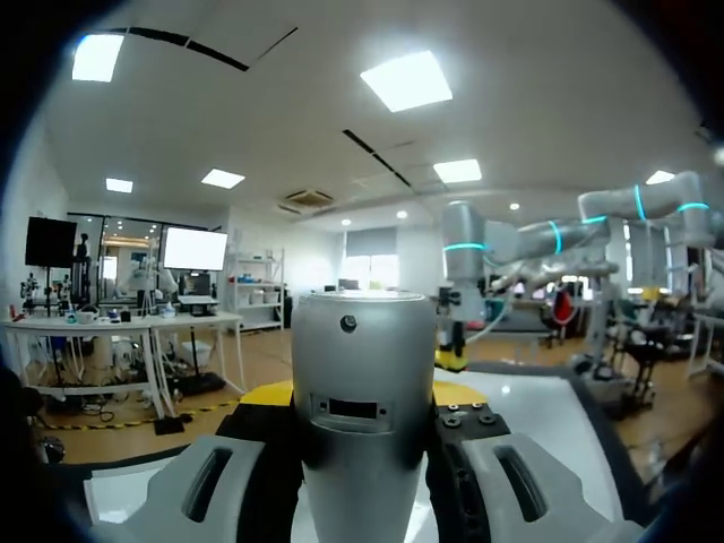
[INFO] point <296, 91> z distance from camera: 1.51 meters.
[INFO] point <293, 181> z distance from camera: 3.46 meters.
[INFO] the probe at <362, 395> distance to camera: 0.07 meters.
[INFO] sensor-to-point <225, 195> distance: 3.66 meters.
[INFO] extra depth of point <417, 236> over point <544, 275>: 4.09 meters.
